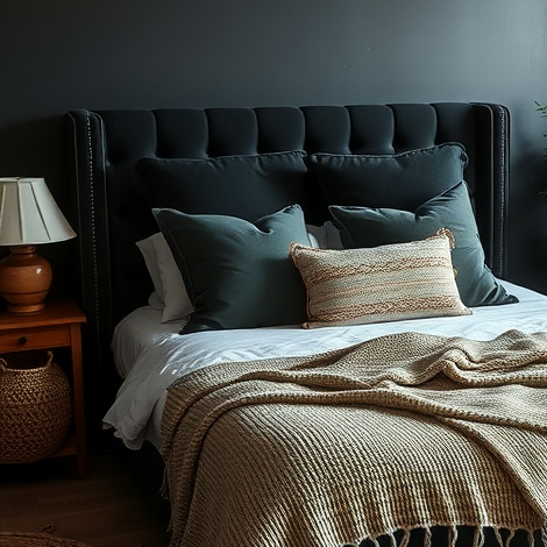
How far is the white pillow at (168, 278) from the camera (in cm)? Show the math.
Edge pixels: (148, 237), (177, 320)
True span: about 31.8 cm
Span in the image = sqrt((177 - 148)^2 + (320 - 237)^2) = 88 px
Focal length: about 1090 px
Distance from the camera = focal length * true span / span in the image = 1090 * 31.8 / 88 = 393.9 cm
